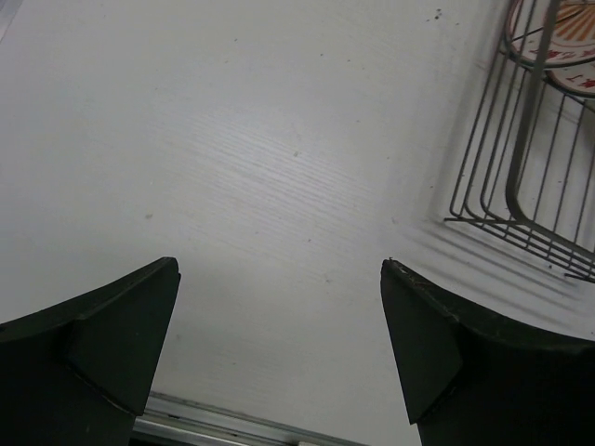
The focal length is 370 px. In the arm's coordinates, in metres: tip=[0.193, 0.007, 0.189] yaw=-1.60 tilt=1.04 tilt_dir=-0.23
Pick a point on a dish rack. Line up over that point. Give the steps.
Dish rack: at (525, 186)
Going straight down, the gripper lands at: (223, 269)
Offset right in the picture ≈ 0.335 m
Offset up in the picture ≈ 0.093 m
Picture right, in the arm's axes = (cos(yaw), sin(yaw)) = (cos(-1.60), sin(-1.60)) = (-0.029, -1.000)
Picture up, in the arm's axes = (-sin(yaw), cos(yaw)) = (1.000, -0.029)
Move = offset right * picture right + offset up * picture up = 0.335 * (-0.029, -1.000) + 0.093 * (1.000, -0.029) = (0.083, -0.338) m
Target = tip + move = (0.193, 0.007) + (0.083, -0.338) = (0.276, -0.331) m
Distance to move = sqrt(0.083^2 + (-0.338)^2) = 0.348 m
Lined up already (within 0.02 m)? 0.348 >= 0.02, so no
